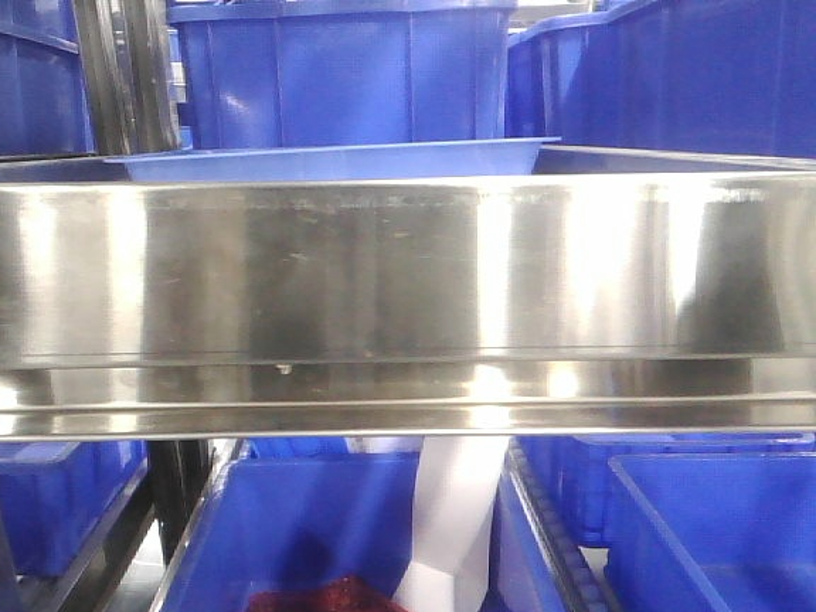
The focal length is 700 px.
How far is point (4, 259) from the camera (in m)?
0.256
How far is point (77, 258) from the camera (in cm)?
25.6
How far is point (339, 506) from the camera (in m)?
0.889
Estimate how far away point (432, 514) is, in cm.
86.5
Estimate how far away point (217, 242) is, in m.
0.255
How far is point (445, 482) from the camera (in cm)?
85.0
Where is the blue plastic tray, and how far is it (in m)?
(456, 159), 0.490 m
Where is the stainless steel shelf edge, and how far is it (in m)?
(595, 289), 0.258 m
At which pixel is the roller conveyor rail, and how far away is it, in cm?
(564, 561), 98.1 cm
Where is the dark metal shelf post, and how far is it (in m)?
(123, 44), 0.958 m
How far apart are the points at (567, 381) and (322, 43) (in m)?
0.543
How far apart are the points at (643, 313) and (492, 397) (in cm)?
7.2
